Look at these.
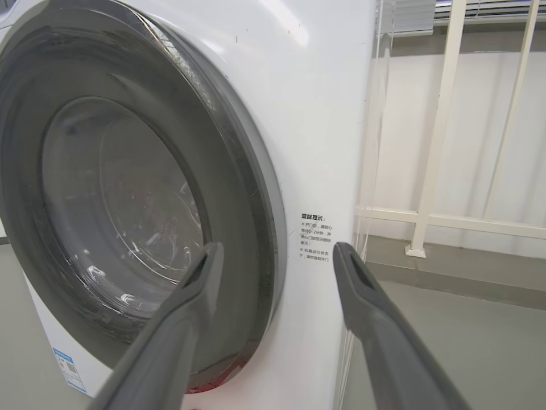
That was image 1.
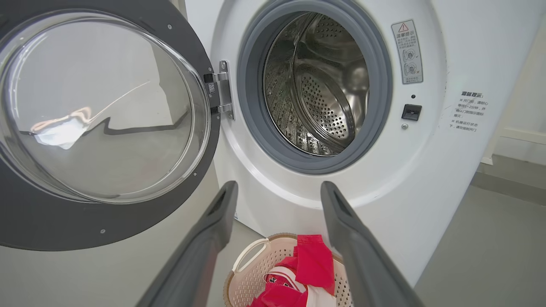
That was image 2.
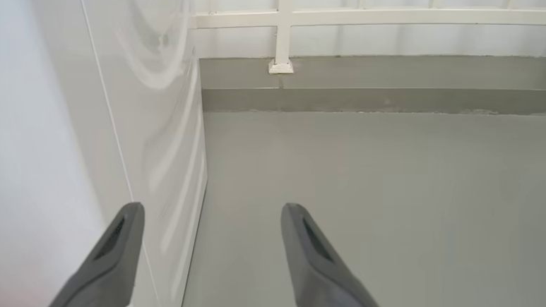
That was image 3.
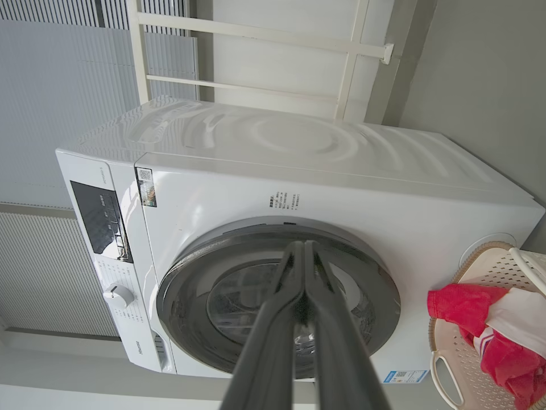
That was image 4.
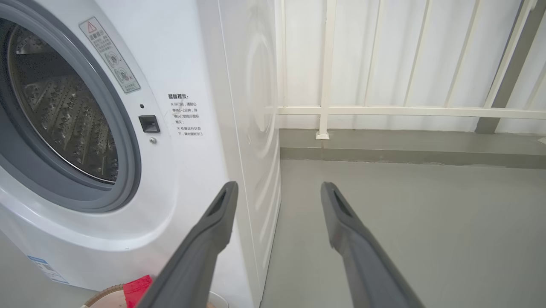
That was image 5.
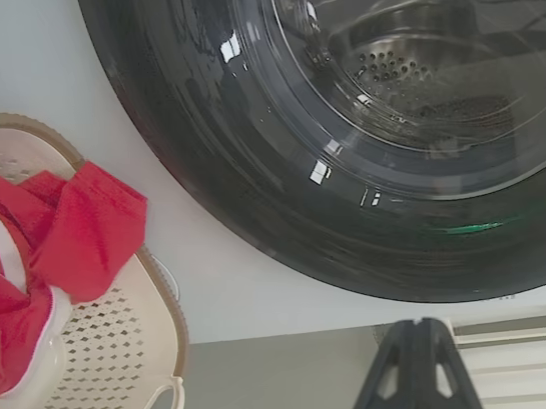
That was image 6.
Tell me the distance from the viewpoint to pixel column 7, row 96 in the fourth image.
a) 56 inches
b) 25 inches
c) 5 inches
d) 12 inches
a) 56 inches
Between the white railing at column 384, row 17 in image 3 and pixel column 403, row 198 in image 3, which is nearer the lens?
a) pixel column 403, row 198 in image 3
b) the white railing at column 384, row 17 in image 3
a) pixel column 403, row 198 in image 3
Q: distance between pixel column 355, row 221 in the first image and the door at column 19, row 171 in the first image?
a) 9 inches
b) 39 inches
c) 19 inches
c) 19 inches
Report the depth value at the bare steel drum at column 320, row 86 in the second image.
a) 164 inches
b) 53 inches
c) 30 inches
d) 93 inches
c) 30 inches
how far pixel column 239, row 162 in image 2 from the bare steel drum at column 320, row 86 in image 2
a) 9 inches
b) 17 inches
b) 17 inches
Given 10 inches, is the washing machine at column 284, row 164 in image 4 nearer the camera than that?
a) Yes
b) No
b) No
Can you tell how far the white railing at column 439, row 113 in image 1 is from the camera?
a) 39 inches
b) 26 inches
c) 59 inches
a) 39 inches
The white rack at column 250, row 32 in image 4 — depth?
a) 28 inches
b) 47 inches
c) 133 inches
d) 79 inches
b) 47 inches
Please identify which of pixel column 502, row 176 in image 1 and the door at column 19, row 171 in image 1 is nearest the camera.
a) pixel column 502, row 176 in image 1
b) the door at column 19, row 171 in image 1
b) the door at column 19, row 171 in image 1
